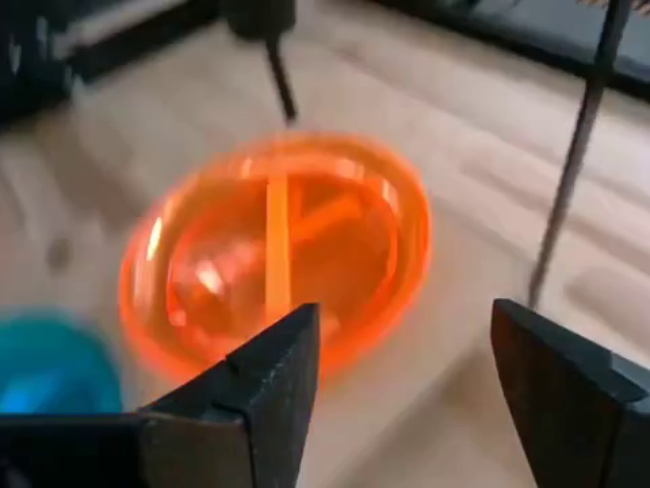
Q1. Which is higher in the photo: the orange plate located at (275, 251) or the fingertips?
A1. The orange plate located at (275, 251) is higher in the photo.

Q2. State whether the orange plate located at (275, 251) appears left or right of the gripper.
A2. Left.

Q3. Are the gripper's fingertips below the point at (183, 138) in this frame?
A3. Yes.

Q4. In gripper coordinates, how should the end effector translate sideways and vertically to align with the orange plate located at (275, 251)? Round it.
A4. Left 2 inches; down 1 inch.

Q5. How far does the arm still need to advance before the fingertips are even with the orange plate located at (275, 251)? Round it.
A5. Around 5 inches.

